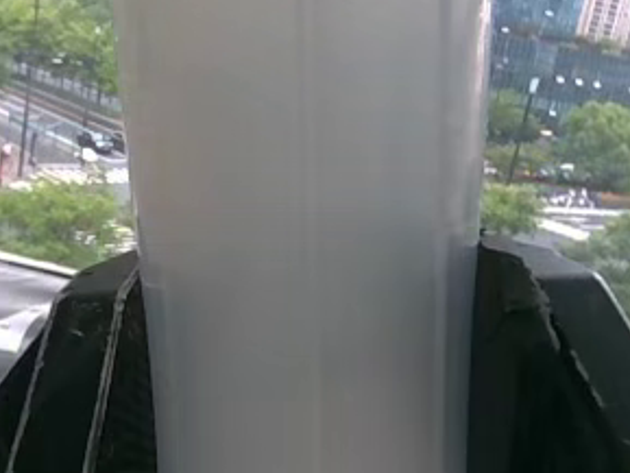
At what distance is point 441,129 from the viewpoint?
0.078 m

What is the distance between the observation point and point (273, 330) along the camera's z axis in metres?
0.079

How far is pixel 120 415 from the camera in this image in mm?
70

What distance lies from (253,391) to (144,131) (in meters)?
0.027

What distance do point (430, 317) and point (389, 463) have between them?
15 mm

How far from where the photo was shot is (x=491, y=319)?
0.081 m

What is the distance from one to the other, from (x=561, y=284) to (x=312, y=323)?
22 mm

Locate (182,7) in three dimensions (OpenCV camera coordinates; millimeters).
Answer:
(-12, -20, 75)

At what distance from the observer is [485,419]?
0.082m

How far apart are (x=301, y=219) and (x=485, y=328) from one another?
0.020 m

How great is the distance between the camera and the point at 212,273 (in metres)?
0.079

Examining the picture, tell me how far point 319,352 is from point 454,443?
0.73 inches

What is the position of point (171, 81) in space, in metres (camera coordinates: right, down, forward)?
(-0.013, -0.014, 0.077)

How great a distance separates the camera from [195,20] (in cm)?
7.4

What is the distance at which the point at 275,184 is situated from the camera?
7.6cm

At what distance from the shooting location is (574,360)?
6.9 cm

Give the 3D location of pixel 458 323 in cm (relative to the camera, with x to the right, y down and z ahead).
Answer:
(1.3, 0.8, 8.4)

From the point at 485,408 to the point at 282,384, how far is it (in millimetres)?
19
